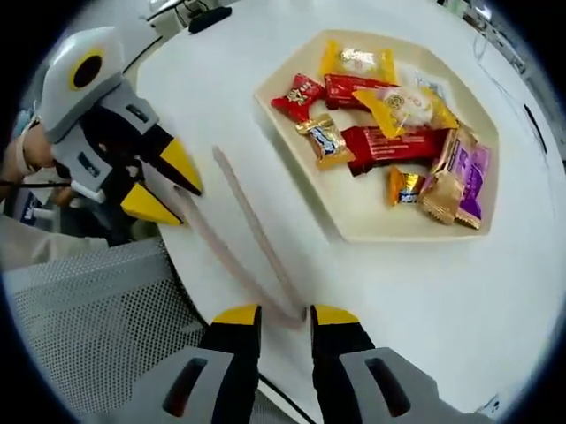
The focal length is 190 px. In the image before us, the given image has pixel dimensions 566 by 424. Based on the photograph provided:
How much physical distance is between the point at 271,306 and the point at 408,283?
10.2cm

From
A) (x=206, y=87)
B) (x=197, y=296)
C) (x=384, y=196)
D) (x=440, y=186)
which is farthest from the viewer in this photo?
(x=206, y=87)

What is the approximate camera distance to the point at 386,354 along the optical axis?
48mm

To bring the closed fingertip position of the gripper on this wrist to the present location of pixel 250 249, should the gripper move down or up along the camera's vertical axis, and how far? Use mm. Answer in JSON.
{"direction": "up", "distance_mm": 33}

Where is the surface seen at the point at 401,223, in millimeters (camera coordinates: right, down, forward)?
(76, 3, 108)

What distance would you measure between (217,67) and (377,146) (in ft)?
0.67

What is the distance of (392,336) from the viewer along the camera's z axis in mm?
106

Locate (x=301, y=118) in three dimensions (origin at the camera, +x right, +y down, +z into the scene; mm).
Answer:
(11, -72, 120)

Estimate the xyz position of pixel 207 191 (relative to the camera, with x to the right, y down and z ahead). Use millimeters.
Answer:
(-65, -23, 143)

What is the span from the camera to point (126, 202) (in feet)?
0.30

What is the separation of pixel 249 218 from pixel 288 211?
2.9 centimetres

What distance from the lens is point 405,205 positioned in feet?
0.36

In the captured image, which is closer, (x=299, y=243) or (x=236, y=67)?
(x=299, y=243)

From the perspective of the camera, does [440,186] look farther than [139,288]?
No

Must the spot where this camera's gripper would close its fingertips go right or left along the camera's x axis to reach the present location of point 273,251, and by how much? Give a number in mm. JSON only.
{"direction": "left", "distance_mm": 20}

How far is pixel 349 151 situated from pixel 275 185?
57 mm

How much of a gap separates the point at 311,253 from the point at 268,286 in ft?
0.13

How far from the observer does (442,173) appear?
0.272 ft

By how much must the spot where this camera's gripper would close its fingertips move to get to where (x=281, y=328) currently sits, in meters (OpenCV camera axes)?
(-0.015, 0.026, -0.005)

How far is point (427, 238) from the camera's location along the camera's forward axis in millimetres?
81

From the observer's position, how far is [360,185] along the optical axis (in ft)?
0.38

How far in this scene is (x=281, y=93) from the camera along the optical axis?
0.12m

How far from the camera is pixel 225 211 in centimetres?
13.8

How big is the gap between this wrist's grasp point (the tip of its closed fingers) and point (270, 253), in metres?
0.04

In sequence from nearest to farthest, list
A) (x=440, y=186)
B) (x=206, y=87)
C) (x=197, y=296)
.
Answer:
(x=440, y=186) < (x=197, y=296) < (x=206, y=87)

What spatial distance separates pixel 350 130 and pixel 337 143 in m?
0.02
